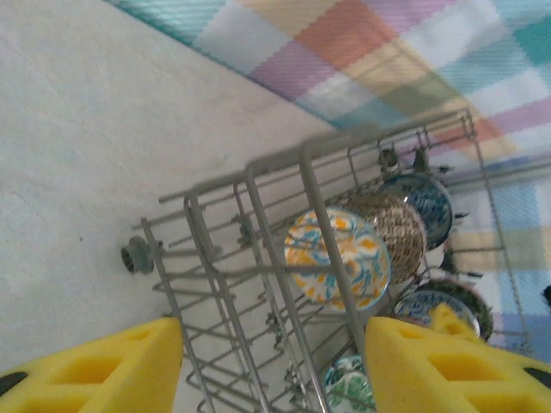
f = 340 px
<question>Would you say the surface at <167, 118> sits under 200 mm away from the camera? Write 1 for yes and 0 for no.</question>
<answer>0</answer>
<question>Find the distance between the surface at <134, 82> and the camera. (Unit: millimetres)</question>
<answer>348 mm.</answer>
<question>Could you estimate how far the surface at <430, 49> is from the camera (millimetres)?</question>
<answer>406 mm.</answer>
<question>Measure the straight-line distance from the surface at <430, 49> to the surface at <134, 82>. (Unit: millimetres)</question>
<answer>345 mm.</answer>
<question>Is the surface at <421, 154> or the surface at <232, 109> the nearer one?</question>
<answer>The surface at <232, 109>.</answer>
